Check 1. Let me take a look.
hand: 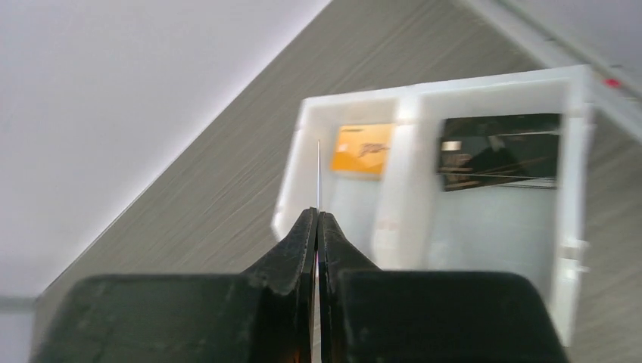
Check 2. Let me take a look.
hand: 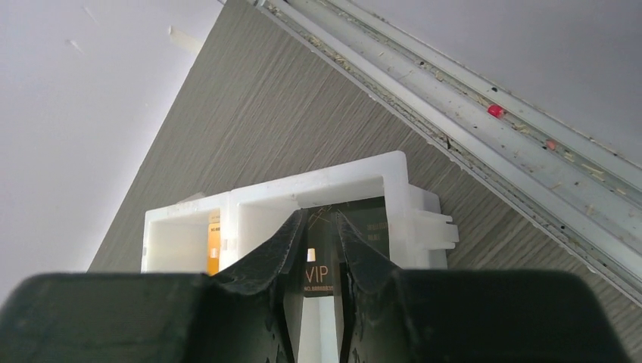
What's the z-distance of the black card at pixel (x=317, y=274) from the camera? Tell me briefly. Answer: Maybe 214 millimetres.
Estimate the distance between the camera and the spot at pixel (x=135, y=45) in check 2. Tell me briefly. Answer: Somewhere near 400 millimetres.
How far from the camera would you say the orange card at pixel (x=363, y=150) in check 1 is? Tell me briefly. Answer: 346 millimetres.
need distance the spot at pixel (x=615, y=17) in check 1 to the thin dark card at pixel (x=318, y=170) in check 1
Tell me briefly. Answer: Somewhere around 310 millimetres.
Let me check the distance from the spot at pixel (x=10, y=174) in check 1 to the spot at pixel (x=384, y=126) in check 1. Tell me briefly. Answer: ~624 millimetres
